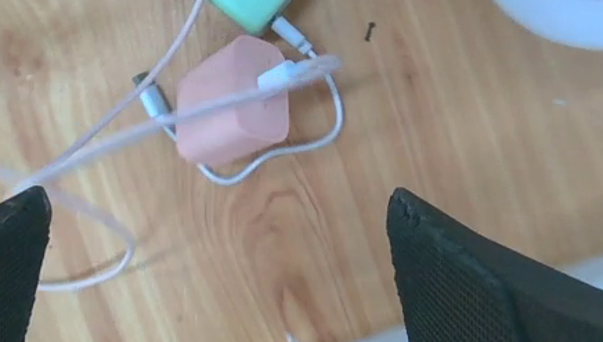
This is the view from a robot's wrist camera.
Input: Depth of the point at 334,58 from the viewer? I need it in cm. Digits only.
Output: 26.7
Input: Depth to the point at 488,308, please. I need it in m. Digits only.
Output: 0.092
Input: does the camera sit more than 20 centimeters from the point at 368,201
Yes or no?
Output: Yes
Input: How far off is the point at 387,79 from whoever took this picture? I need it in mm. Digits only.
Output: 272
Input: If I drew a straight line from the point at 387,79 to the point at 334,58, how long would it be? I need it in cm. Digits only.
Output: 2.6
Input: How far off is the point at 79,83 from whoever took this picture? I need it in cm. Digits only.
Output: 27.2
